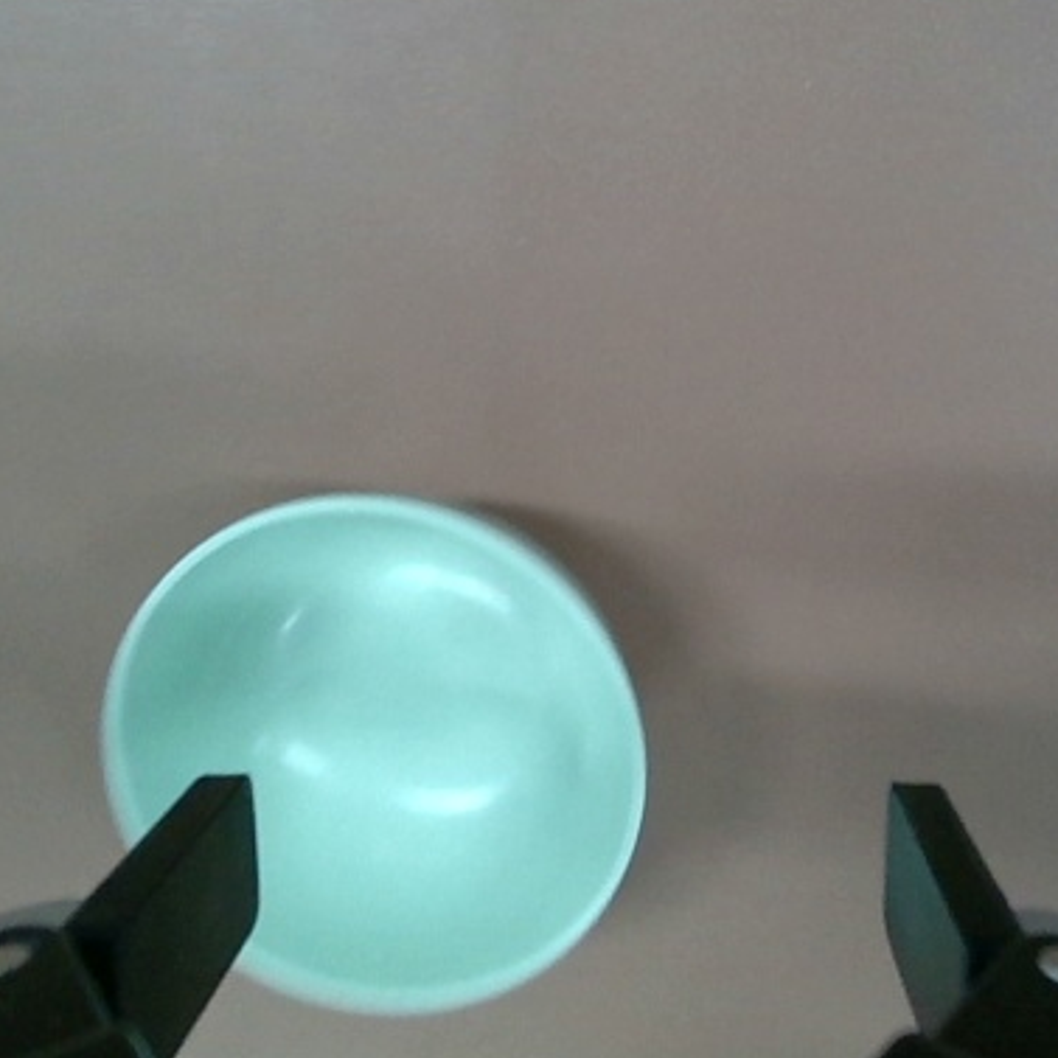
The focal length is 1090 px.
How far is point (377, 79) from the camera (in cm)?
29.0
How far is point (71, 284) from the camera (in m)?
0.305
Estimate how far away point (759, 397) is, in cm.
29.8
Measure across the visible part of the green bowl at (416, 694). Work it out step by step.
Real size: about 13.6 cm
Edge pixels: (200, 544), (565, 952)
Apparent size = sqrt((565 - 200)^2 + (952 - 544)^2) = 547 px
